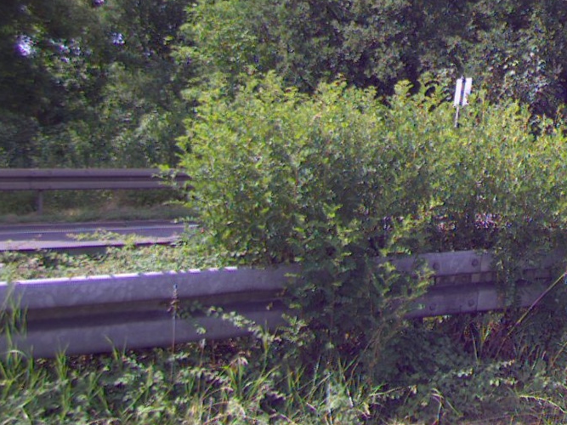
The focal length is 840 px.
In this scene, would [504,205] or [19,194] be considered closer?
[504,205]

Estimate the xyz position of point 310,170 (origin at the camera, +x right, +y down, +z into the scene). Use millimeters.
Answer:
(124, -176, 3721)

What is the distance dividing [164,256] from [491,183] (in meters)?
1.63

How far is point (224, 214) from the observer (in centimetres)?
374

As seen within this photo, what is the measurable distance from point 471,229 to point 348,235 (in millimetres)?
892

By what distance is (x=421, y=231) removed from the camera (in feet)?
12.8

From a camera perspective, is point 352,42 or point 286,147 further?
point 352,42

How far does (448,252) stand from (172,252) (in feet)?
4.29

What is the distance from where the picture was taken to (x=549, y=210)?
13.4 ft

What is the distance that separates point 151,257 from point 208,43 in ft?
83.1

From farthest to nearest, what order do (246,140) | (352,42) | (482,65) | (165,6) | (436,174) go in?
(165,6) > (352,42) > (482,65) > (436,174) > (246,140)

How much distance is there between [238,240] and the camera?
3.67m

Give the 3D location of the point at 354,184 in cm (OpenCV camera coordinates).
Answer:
(33, -12, 391)

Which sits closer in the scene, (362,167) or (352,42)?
(362,167)

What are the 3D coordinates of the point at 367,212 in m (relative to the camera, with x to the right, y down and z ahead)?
(0.37, 0.00, 3.72)

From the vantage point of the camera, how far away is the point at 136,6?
4034 centimetres

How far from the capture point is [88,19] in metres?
34.9

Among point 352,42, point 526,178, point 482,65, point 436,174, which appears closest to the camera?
point 436,174

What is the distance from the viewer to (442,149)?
13.0 ft

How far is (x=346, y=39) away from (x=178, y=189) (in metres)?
21.6

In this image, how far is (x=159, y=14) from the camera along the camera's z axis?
4341 cm

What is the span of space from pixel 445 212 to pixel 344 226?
26.1 inches

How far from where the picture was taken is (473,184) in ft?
13.6
